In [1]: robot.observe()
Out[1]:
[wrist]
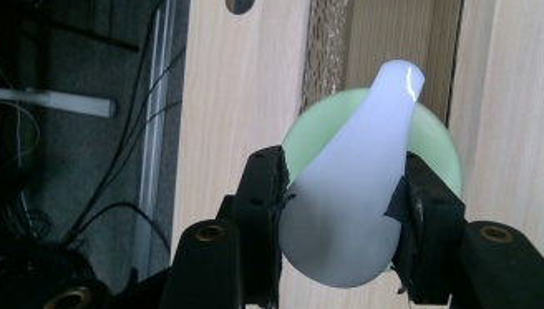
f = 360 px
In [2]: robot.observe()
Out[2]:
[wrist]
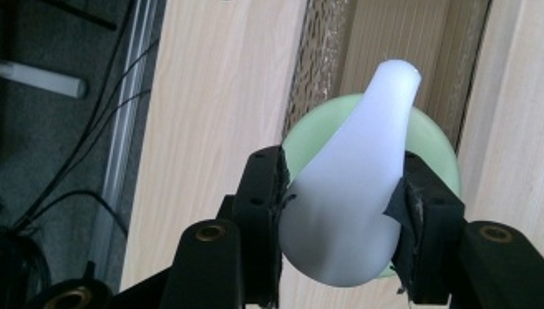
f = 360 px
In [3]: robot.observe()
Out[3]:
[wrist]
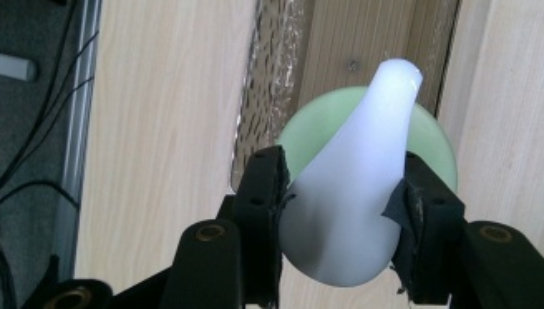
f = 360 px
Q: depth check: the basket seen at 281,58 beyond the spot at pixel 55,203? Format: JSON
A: {"value": false}
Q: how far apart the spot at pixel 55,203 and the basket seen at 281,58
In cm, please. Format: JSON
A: {"value_cm": 123.5}
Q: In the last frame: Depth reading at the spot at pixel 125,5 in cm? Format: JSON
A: {"value_cm": 42.2}
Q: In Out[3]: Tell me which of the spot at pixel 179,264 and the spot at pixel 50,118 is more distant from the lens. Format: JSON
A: {"value": "spot at pixel 50,118"}
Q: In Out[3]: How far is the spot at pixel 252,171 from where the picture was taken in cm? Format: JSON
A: {"value_cm": 9.5}
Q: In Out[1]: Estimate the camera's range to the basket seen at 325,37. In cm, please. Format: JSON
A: {"value_cm": 44.3}
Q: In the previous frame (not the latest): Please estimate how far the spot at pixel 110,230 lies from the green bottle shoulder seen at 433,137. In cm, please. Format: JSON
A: {"value_cm": 140.1}
